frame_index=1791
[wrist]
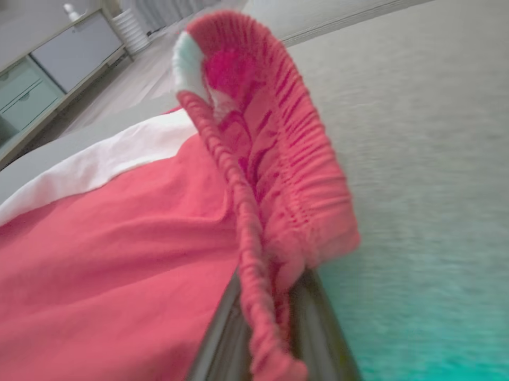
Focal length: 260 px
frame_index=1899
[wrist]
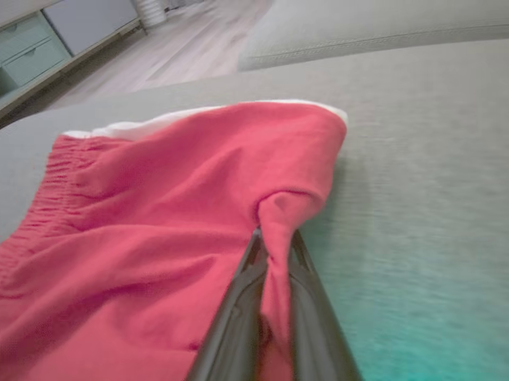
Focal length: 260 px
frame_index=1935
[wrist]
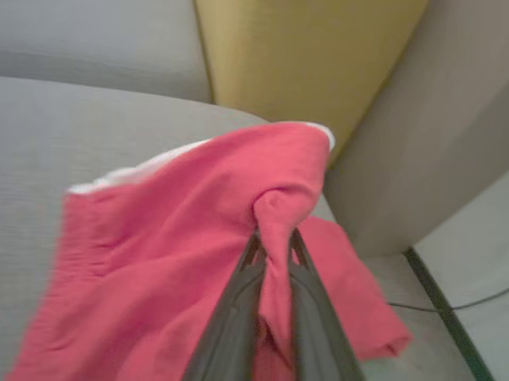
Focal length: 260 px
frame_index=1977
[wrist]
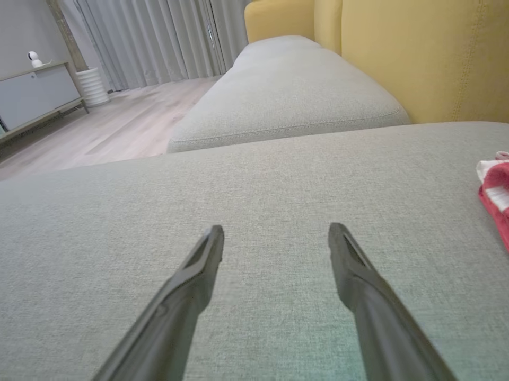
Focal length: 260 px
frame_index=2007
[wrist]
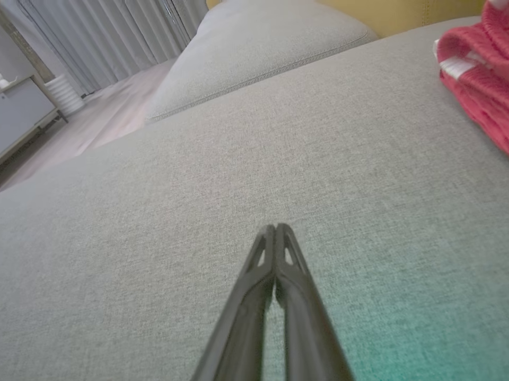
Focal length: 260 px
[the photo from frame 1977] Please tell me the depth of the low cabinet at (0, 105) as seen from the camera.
1.944 m

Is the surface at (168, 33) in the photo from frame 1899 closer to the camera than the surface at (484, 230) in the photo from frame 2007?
no

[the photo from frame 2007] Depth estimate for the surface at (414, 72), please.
0.232 m

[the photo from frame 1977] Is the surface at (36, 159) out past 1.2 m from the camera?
yes

